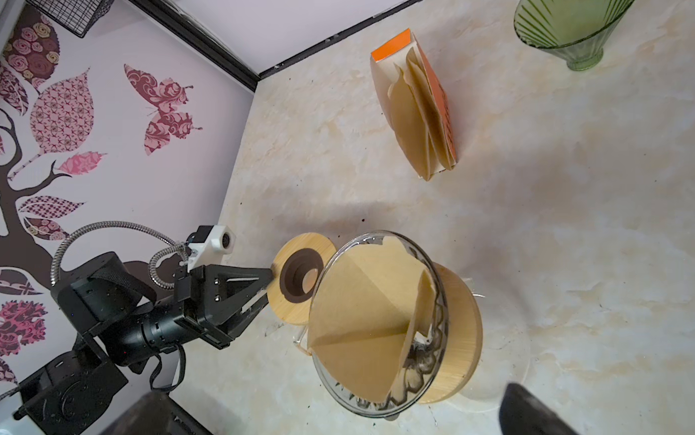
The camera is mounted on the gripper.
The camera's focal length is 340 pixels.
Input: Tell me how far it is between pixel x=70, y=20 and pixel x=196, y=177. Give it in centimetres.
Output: 35.2 centimetres
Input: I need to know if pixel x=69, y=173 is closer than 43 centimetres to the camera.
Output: no
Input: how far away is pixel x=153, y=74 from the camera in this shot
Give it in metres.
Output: 0.720 metres
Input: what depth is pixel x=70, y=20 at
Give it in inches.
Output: 22.8 inches
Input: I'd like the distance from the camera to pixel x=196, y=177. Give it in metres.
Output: 0.795 metres
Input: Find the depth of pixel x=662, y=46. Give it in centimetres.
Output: 32.5 centimetres
